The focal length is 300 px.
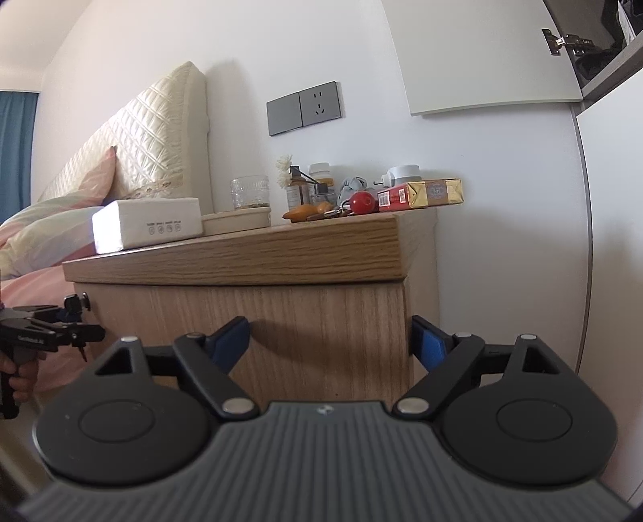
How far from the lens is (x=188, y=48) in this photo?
0.698 meters

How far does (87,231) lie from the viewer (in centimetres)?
43.2

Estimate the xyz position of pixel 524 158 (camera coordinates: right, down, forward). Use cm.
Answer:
(36.2, -16.7, 43.8)

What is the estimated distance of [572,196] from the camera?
0.408m

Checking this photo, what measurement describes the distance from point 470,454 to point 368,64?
25.25 inches

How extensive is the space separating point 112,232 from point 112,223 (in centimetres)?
1.0

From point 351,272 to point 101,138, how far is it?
1.085 metres

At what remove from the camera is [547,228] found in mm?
441

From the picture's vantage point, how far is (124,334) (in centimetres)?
22.8

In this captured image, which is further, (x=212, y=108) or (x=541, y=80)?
(x=212, y=108)

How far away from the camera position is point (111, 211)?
0.919 ft

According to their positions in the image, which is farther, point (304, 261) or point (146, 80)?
point (146, 80)

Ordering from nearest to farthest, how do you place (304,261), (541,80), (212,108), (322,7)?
(304,261) → (541,80) → (322,7) → (212,108)

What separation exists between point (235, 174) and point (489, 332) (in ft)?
2.185

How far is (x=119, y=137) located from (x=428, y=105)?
830 millimetres

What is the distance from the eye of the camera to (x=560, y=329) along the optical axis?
448 mm

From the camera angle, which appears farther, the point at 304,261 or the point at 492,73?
the point at 492,73

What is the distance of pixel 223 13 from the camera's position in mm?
634

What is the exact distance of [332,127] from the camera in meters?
0.577

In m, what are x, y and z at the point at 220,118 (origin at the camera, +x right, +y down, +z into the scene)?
(-0.271, -0.337, 0.682)

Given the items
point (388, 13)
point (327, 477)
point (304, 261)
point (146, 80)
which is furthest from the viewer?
point (146, 80)

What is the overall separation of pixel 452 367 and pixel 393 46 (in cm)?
62.4

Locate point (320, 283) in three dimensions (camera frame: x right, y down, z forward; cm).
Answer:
(-0.3, 1.5, 13.5)
